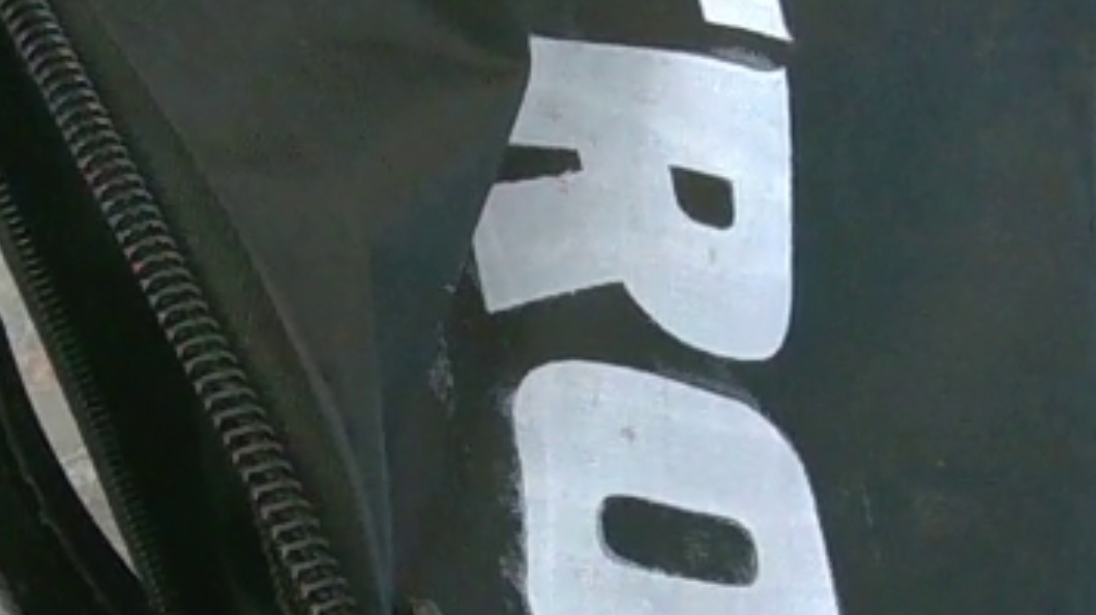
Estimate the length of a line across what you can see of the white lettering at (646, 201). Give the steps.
Actual size ≈ 4.2 cm
Opposite edges: (629, 290), (676, 55)
Size in pixels = √((676 − 629)² + (290 − 55)²) = 240 px
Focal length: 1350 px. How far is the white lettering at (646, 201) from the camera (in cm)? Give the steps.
Distance = focal length × actual size / size in pixels = 1350 × 4.2 / 240 = 23.6 cm
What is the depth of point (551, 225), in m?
0.239
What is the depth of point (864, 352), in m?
0.231
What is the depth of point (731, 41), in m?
0.236
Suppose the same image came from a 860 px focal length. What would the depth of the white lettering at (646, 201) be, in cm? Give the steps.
Distance = focal length × actual size / size in pixels = 860 × 4.2 / 240 = 15.1 cm
